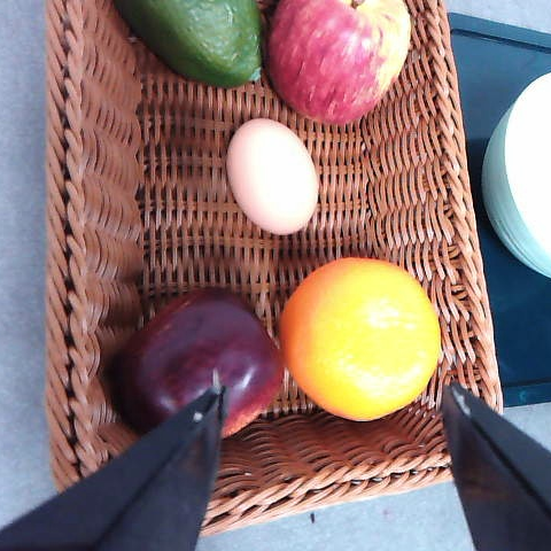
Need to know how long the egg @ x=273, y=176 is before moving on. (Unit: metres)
0.059
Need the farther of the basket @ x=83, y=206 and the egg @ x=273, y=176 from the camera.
egg
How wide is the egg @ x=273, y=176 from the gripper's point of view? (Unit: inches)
1.6
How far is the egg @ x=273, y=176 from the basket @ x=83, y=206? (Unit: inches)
3.4
